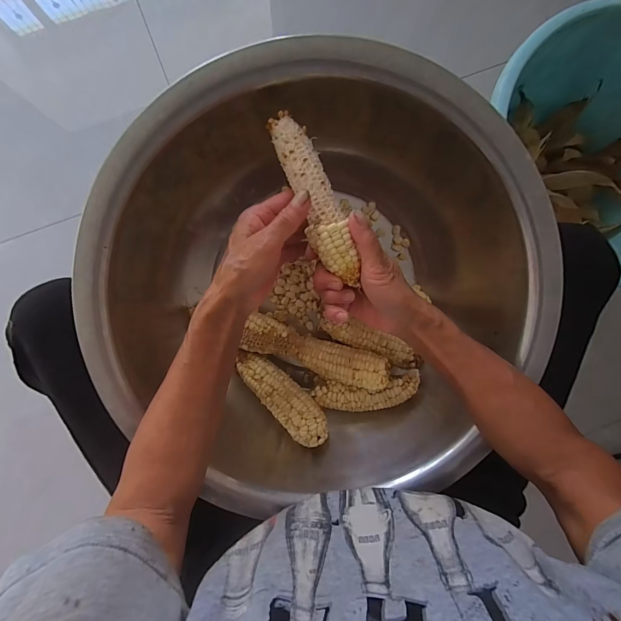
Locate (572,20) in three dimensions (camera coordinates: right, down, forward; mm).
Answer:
(309, -342, 402)

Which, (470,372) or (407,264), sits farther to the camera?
(407,264)

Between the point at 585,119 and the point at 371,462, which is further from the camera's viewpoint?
the point at 585,119

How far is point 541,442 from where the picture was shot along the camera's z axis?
0.914ft

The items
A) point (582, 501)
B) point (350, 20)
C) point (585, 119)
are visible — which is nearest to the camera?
point (582, 501)

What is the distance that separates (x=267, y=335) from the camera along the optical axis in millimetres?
380

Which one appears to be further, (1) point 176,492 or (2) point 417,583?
(1) point 176,492

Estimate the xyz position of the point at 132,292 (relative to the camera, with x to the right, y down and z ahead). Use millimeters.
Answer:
(-167, -17, 321)

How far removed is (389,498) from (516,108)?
589 millimetres

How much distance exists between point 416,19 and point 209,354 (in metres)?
0.832

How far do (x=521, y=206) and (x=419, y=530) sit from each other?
11.42 inches

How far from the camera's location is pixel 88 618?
0.567 feet

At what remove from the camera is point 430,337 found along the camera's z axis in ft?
1.017

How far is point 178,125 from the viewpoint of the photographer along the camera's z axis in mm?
282

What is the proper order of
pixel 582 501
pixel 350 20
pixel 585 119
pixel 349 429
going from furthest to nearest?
pixel 350 20
pixel 585 119
pixel 349 429
pixel 582 501

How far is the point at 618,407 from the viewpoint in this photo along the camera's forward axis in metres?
0.744

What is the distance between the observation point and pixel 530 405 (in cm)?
28.4

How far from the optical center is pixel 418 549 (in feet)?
0.825

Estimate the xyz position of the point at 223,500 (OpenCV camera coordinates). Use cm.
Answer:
(-8.4, 18.4, 32.9)

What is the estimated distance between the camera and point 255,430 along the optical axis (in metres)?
0.430

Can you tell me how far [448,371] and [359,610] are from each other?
190 mm

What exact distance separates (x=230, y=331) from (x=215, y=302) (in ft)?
0.095

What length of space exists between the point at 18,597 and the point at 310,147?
1.165 ft
